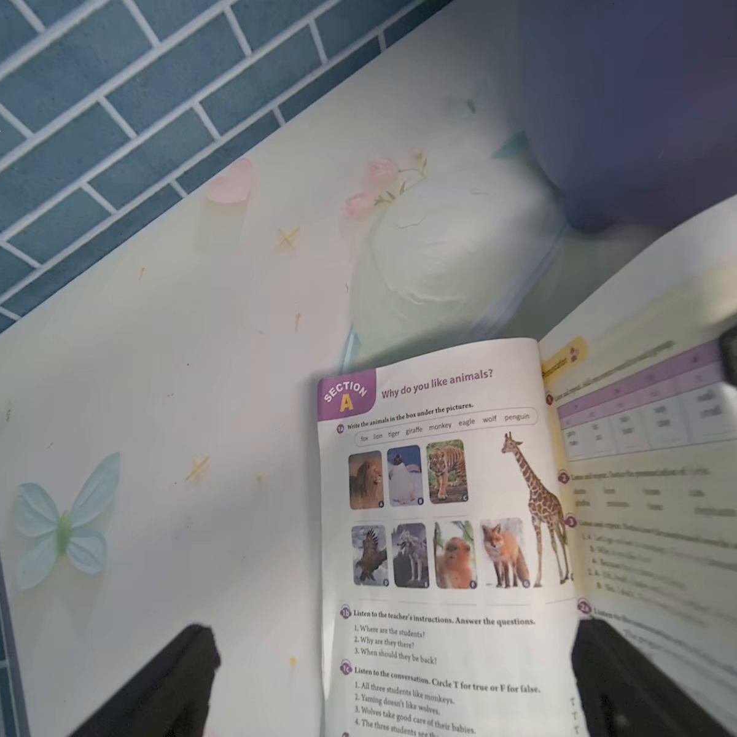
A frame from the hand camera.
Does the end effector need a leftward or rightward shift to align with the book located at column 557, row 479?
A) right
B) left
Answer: A
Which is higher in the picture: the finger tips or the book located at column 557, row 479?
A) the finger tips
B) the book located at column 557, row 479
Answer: B
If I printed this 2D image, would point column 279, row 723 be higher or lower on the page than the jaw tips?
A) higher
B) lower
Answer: B
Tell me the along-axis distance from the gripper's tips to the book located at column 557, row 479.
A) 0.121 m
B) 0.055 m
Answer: A
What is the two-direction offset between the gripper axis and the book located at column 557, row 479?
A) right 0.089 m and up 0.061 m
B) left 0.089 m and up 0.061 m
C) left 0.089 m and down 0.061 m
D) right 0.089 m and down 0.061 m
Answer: D
